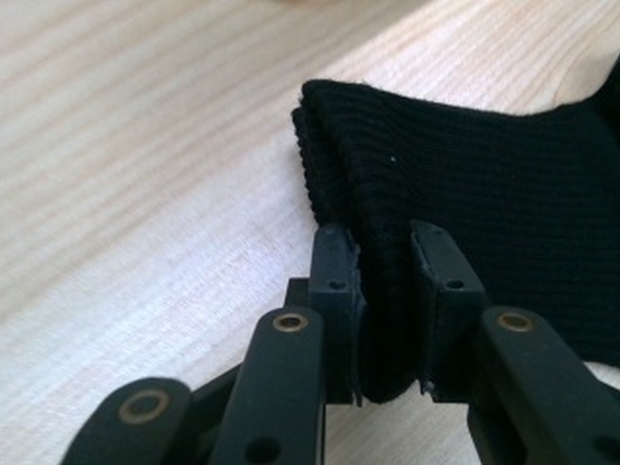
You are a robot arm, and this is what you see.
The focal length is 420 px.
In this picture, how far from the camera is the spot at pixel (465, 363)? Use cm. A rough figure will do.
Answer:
around 8 cm
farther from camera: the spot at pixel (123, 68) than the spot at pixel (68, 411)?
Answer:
yes
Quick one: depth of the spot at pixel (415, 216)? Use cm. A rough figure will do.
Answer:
around 11 cm
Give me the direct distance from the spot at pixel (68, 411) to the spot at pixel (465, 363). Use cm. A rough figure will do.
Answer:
around 11 cm
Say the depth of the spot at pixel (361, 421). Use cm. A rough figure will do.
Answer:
around 12 cm
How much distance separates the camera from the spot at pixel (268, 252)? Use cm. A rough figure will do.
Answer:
around 13 cm
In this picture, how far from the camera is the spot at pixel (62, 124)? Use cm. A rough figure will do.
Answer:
around 14 cm
